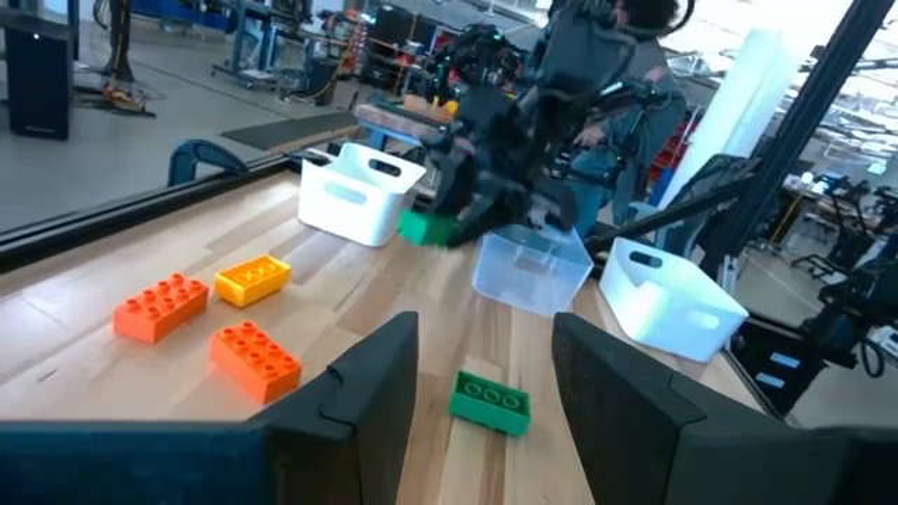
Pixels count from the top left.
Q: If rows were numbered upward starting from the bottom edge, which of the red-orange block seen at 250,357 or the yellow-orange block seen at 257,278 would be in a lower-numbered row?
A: The red-orange block.
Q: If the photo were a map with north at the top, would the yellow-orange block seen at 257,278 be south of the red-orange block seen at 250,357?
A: No.
